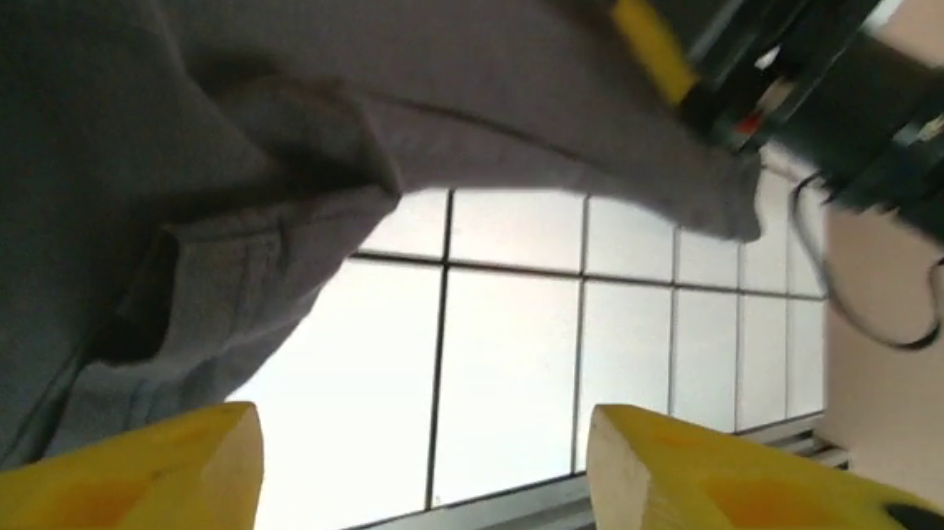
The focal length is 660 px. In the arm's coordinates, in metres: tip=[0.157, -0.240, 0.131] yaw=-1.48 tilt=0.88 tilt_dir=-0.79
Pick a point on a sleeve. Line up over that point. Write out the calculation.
Sleeve: pixel (221, 276)
Spot straight below the gripper: (137, 339)
Offset right in the image ≈ 0.020 m
Offset up in the image ≈ 0.016 m
Image right, in the arm's axes = (cos(yaw), sin(yaw)) = (cos(-1.48), sin(-1.48)) = (0.091, -0.996)
Image up, in the arm's axes = (-sin(yaw), cos(yaw)) = (0.996, 0.091)
Move = offset right × image right + offset up × image up = 0.020 × (0.091, -0.996) + 0.016 × (0.996, 0.091) = (0.018, -0.018) m
Goal = tip + move = (0.157, -0.240) + (0.018, -0.018) = (0.175, -0.258) m
Distance to move = √(0.018² + (-0.018)²) = 0.025 m
Lined up before moving (within 0.02 m)? 0.025 ≥ 0.02, so no
